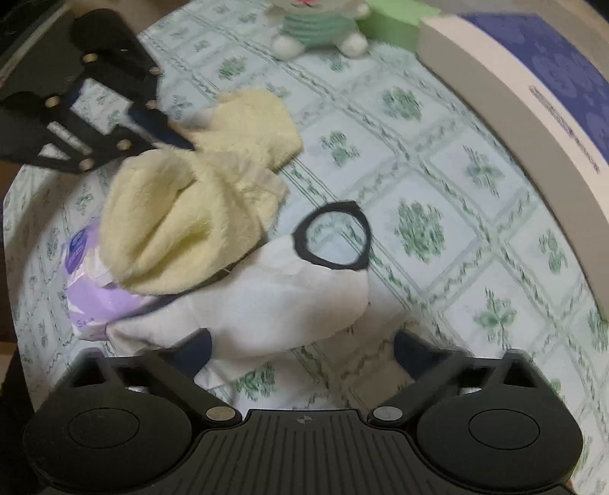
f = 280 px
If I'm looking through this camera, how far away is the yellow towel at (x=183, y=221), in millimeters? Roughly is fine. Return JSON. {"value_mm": 160}
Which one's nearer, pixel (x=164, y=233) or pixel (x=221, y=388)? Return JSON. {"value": "pixel (x=164, y=233)"}
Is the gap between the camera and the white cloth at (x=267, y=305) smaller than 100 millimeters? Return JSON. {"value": false}
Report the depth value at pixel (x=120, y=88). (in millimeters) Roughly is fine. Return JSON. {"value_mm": 135}
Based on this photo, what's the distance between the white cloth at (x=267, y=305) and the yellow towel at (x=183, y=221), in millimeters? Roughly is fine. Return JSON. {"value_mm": 76}
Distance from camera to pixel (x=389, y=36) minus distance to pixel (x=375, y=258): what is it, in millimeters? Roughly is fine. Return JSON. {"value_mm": 43}
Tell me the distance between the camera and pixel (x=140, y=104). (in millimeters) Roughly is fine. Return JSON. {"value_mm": 146}
